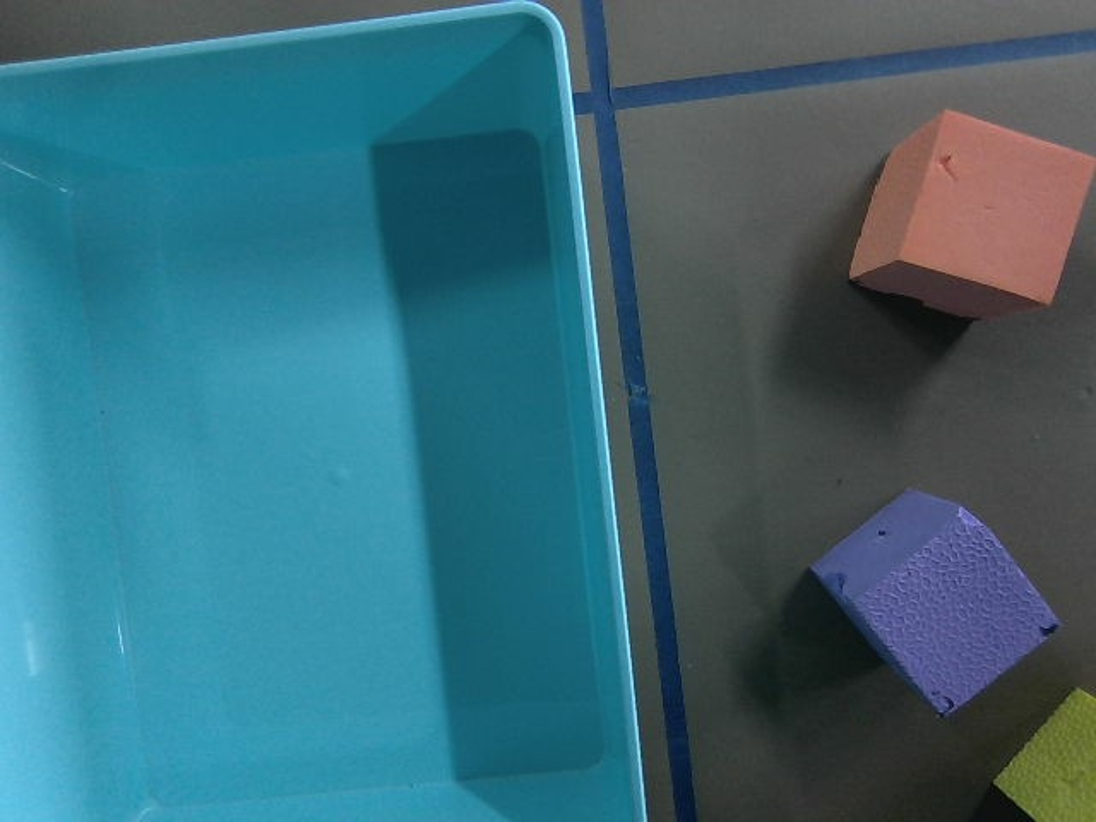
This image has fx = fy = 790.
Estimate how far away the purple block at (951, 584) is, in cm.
31.1
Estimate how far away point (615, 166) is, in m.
0.366
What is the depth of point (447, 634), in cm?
37.5
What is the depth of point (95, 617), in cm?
36.2
